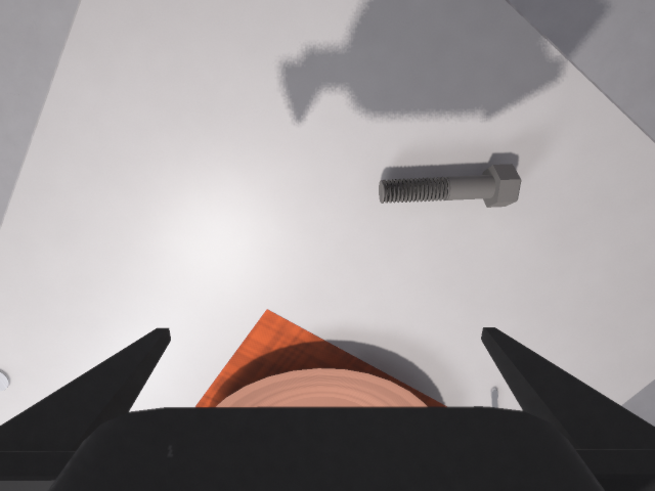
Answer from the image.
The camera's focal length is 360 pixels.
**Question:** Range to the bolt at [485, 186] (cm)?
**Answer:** I'd say 22.8 cm.

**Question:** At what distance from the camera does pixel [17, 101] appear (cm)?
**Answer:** Estimated at 105.8 cm.

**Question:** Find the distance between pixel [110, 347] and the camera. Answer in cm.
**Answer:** It's roughly 28.8 cm from the lens.

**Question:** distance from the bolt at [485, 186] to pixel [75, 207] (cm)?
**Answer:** Approximately 27.2 cm.

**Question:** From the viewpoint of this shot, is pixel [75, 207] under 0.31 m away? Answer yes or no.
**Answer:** yes

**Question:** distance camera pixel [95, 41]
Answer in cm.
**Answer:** 20.4 cm or so.

